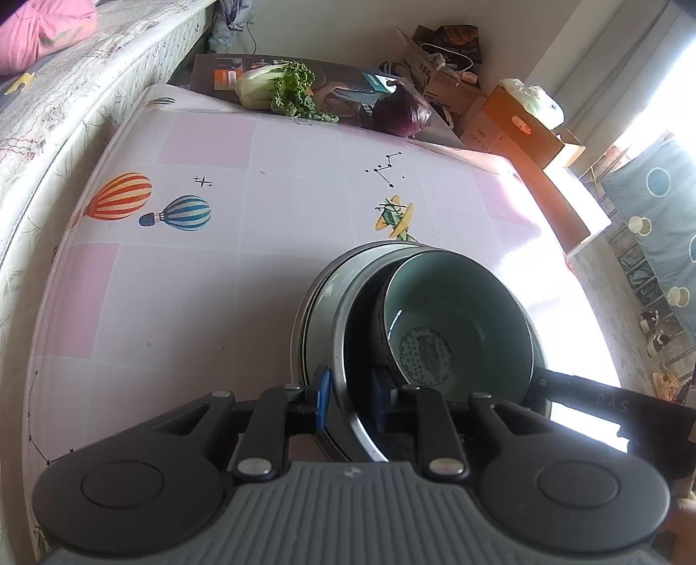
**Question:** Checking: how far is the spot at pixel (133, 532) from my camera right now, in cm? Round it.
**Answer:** 3

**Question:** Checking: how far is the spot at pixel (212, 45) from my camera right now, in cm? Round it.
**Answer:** 105

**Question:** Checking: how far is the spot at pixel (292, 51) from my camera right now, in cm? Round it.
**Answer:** 131

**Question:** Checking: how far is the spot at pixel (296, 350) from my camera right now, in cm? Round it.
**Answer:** 17

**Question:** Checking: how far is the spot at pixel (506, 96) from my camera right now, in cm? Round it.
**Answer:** 79

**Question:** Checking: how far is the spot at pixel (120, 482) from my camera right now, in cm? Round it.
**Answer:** 5

